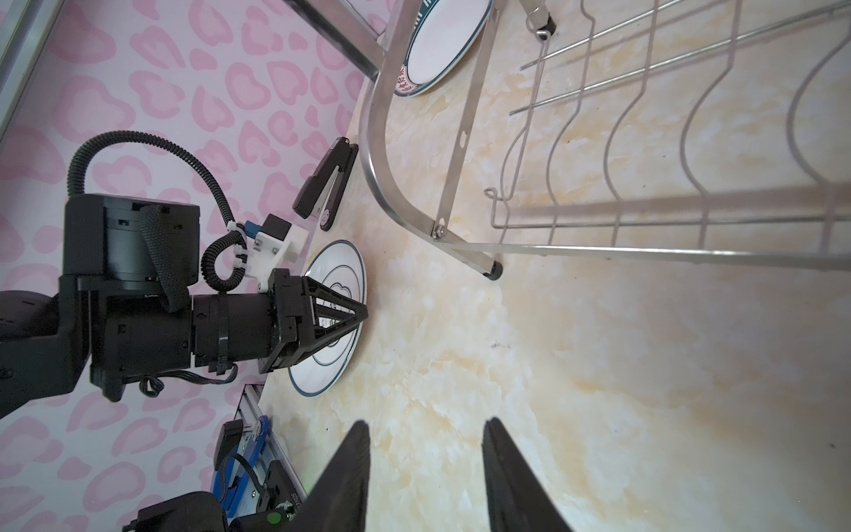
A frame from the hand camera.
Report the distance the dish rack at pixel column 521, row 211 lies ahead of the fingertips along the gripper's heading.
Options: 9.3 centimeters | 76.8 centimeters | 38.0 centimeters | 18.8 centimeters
18.8 centimeters
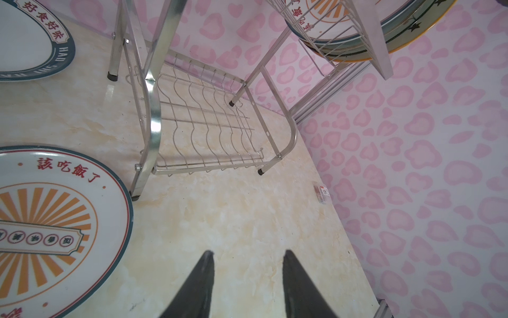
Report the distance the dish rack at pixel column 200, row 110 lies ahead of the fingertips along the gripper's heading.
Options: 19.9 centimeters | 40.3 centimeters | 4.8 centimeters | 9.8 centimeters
40.3 centimeters
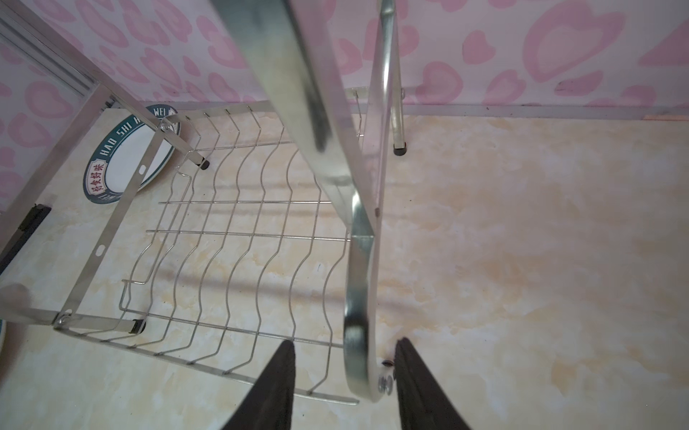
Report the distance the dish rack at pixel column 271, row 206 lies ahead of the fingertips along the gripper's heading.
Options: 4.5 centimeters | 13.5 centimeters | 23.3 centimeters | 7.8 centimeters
23.3 centimeters
